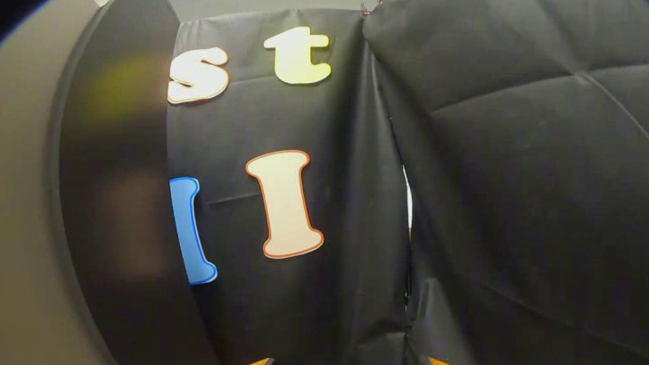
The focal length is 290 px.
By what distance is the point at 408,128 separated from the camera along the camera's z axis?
2.059ft

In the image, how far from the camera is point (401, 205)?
70.8 centimetres

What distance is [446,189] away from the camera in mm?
534

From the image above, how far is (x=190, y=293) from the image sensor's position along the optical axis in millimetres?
456

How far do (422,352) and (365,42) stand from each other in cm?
102.7

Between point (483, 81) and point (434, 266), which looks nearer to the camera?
point (483, 81)

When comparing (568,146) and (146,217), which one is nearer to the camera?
(568,146)

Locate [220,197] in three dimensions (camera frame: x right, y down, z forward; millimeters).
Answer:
(-247, 32, 657)

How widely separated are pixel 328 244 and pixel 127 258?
502 mm

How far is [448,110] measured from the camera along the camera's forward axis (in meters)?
0.463

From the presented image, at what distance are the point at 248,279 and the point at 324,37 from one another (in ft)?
2.631

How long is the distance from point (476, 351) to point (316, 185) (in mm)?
596

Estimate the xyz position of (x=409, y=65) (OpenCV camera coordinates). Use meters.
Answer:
(0.172, -0.295, 0.557)

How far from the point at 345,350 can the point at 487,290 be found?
0.479 m

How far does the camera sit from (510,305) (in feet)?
1.206

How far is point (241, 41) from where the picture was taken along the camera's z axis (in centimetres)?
73.5

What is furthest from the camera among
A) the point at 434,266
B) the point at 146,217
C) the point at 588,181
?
the point at 434,266

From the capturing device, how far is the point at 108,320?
7.85 inches

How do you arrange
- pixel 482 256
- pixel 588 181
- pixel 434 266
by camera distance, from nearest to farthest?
pixel 588 181, pixel 482 256, pixel 434 266

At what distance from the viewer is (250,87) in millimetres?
718

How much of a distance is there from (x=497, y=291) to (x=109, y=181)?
0.617m

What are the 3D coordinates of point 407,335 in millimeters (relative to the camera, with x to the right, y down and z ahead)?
(233, 478, 670)

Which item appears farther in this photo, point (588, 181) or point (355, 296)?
point (355, 296)
